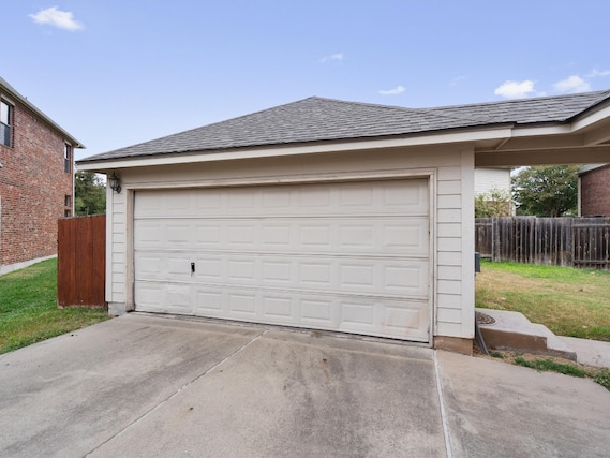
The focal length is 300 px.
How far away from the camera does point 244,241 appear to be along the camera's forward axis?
483 cm

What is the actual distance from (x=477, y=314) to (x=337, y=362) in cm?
249

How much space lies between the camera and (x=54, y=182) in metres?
13.4

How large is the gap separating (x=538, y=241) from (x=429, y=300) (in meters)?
9.45

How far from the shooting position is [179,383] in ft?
9.82

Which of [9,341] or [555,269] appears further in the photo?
[555,269]

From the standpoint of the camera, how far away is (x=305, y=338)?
419 cm

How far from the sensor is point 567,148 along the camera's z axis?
386 cm

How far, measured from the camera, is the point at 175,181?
16.9 feet

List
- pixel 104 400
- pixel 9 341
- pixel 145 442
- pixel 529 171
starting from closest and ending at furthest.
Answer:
pixel 145 442 → pixel 104 400 → pixel 9 341 → pixel 529 171

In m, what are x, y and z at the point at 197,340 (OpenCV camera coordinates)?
(-1.45, 1.51, 4.15)

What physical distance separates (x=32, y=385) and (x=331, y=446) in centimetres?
296

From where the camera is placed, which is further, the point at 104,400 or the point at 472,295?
the point at 472,295

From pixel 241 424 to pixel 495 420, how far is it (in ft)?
6.55

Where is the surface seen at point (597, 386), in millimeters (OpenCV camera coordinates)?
(2919, 1569, 2932)

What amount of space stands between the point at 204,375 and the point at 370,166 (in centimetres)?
319

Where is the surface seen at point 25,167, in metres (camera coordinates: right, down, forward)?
(-10.02, -2.20, 11.19)

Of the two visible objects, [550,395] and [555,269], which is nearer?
[550,395]

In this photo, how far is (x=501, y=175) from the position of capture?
1962cm

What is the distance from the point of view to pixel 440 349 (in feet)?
12.4

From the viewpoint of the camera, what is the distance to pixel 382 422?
236 centimetres

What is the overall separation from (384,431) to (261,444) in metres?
0.91

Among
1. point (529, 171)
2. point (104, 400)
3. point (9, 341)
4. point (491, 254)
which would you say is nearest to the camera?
point (104, 400)
